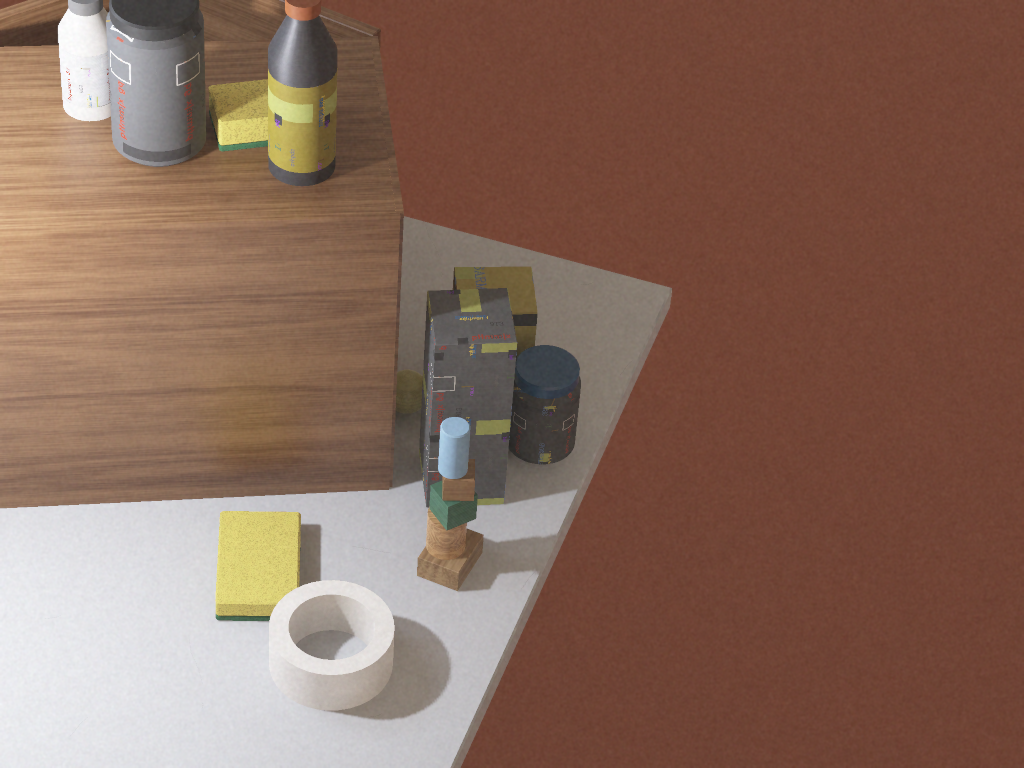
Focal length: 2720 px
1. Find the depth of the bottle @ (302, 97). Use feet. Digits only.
7.5
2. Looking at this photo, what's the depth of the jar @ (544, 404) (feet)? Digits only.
8.4
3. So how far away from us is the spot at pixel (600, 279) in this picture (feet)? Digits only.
9.2
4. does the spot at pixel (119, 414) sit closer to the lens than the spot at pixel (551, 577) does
yep
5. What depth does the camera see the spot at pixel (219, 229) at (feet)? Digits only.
7.6
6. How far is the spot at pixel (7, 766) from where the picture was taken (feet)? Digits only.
7.6
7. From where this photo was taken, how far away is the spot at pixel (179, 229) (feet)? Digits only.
7.6
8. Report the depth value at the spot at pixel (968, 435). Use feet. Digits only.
12.4
